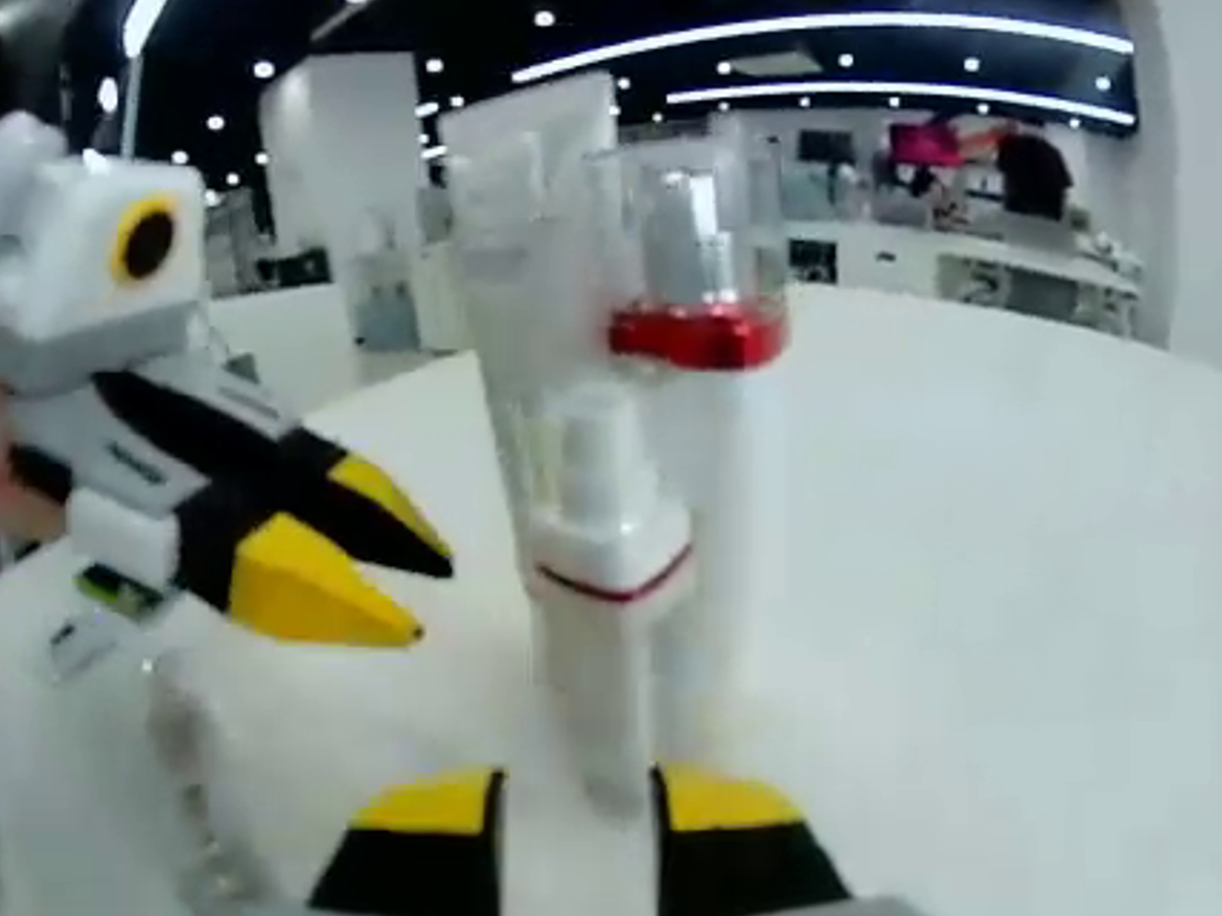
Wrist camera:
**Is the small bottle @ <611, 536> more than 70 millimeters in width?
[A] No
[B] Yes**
[A] No

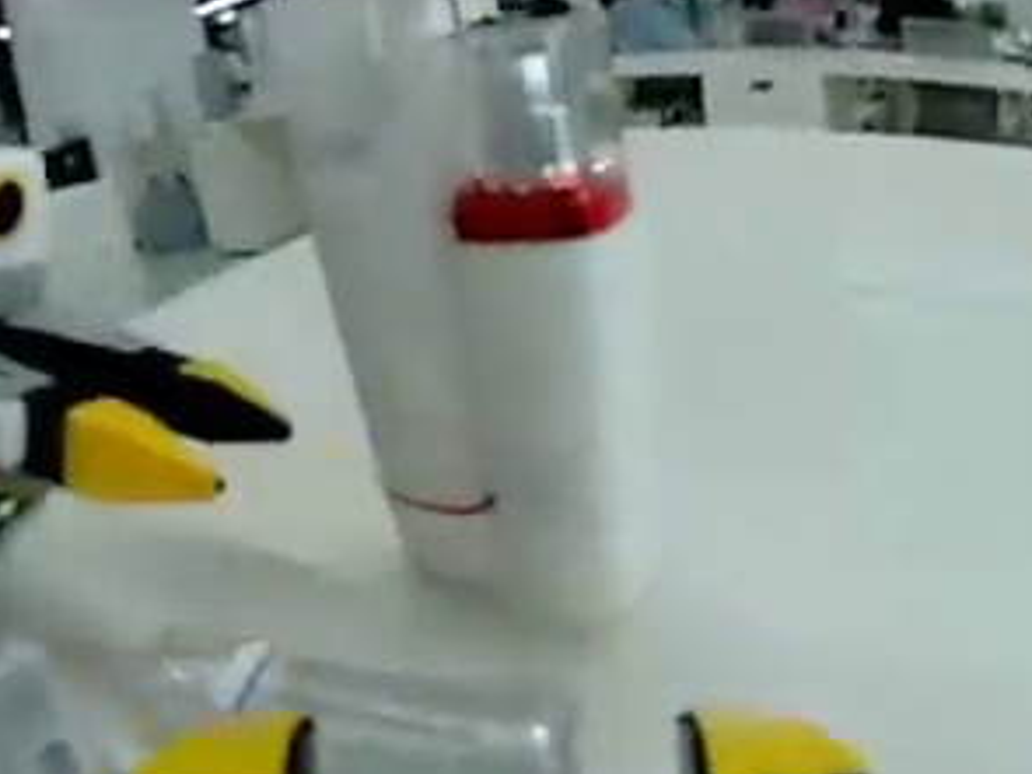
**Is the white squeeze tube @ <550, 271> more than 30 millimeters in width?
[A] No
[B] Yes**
[B] Yes

